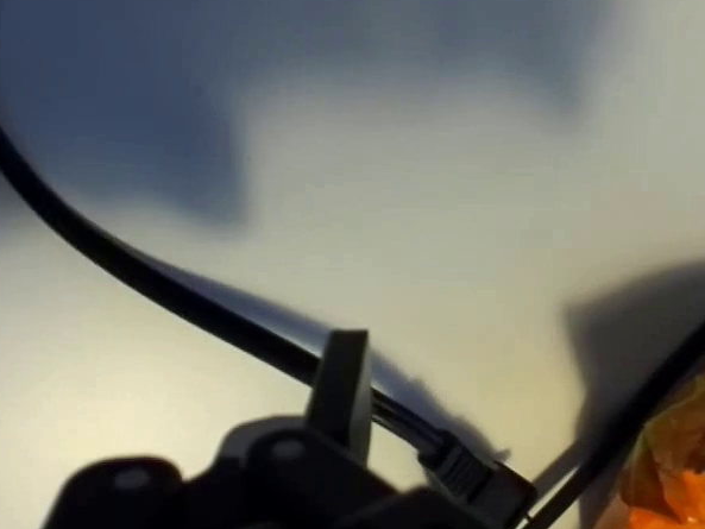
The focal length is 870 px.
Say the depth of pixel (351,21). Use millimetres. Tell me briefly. Pixel (351,21) sits 212 millimetres from the camera.
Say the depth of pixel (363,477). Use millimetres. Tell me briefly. Pixel (363,477) sits 110 millimetres from the camera.
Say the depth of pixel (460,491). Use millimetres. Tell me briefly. Pixel (460,491) sits 221 millimetres from the camera.
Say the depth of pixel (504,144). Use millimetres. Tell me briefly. Pixel (504,144) sits 234 millimetres from the camera.
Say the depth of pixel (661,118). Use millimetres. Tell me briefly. Pixel (661,118) sits 253 millimetres from the camera.
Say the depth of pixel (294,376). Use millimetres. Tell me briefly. Pixel (294,376) sits 207 millimetres from the camera.
